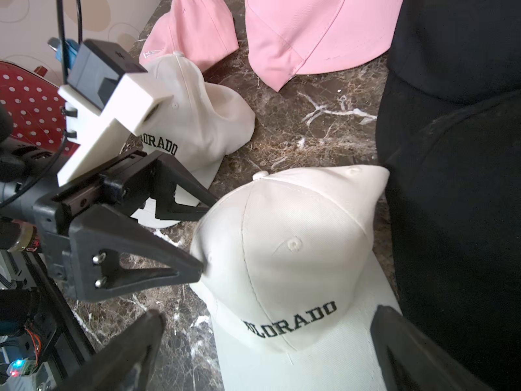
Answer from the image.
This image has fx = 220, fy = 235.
Q1. If the tagged cap seen at (293, 287) drifted to the right in the image and the small bottle seen at (11, 239) didn't move, would the two get closer horizontally?
A1. No

Q2. Would 'it's to the right of the small bottle seen at (11, 239)' be a correct hint for locating the tagged cap seen at (293, 287) in this photo?
A2. Yes

Q3. Does the small bottle seen at (11, 239) miss out on being the more distant of it and the tagged cap seen at (293, 287) from the lens?
A3. No

